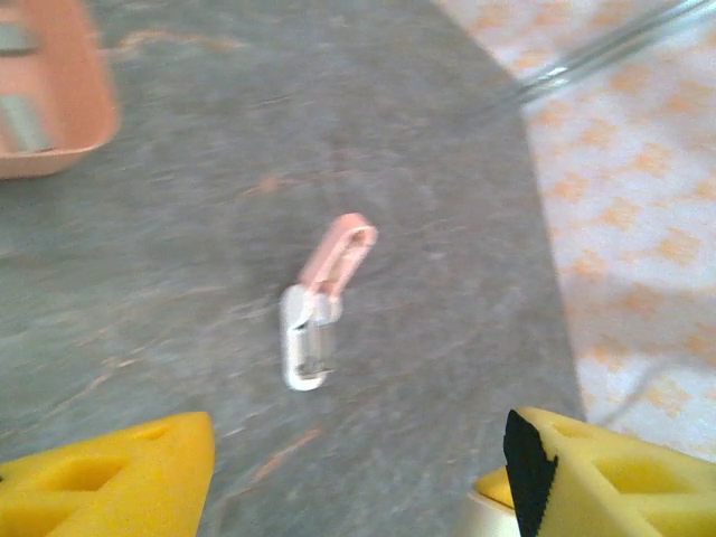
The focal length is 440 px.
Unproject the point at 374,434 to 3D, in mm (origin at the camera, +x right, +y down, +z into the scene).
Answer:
(16, 122, 324)

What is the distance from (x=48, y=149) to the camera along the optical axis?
0.205m

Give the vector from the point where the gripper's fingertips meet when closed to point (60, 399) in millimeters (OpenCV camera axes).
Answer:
(-129, 22, 97)

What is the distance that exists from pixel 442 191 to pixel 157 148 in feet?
1.036

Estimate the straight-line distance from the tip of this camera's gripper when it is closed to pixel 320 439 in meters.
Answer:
0.210

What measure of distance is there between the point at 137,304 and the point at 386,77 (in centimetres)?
34.8

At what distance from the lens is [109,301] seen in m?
0.213

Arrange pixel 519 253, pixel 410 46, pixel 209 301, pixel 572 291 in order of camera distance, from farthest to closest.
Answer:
pixel 572 291 → pixel 519 253 → pixel 410 46 → pixel 209 301

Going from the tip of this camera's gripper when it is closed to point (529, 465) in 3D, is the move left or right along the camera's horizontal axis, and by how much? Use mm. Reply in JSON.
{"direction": "right", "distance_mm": 32}

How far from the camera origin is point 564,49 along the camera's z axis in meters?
0.730

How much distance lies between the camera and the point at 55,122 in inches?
8.24

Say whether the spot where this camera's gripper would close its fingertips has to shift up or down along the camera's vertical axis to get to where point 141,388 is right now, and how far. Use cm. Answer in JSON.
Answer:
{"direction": "down", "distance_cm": 2.4}

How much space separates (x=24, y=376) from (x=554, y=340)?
0.619m

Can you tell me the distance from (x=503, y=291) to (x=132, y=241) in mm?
437

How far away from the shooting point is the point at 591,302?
0.717 metres

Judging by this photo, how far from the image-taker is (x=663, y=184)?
26.00 inches

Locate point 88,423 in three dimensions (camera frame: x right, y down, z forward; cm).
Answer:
(-11.8, 6.9, 19.6)

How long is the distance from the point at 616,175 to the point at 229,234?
679 millimetres

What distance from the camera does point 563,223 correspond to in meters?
0.760

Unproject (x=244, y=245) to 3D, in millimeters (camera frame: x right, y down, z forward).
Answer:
(-68, -15, 279)

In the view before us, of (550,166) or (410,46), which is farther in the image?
(550,166)

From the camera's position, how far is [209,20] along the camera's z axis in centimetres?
29.8

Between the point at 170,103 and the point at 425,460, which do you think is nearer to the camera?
the point at 170,103

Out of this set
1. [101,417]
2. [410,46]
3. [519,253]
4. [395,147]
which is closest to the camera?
[101,417]

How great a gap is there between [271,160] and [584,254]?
614 mm

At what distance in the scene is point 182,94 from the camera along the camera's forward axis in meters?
0.270

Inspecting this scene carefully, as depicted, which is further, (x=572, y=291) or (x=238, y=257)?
(x=572, y=291)
